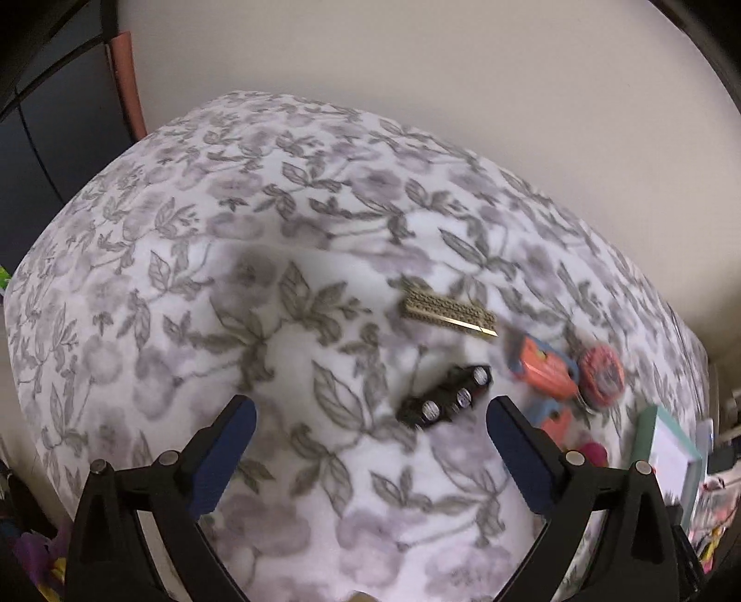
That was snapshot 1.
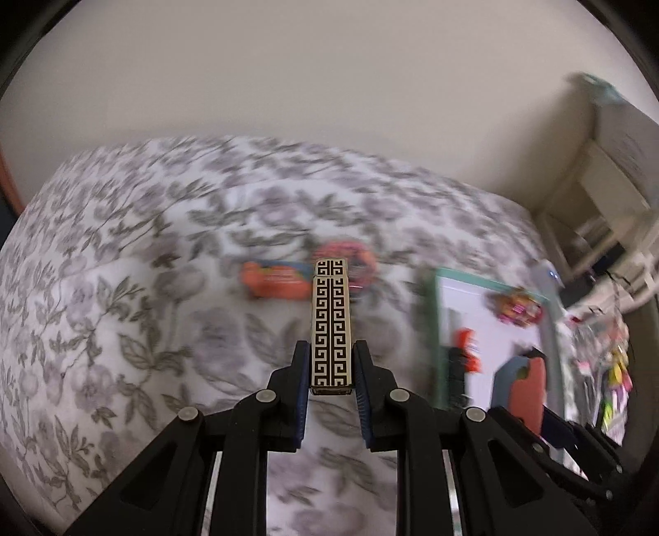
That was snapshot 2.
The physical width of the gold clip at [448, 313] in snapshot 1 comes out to 2.4cm.
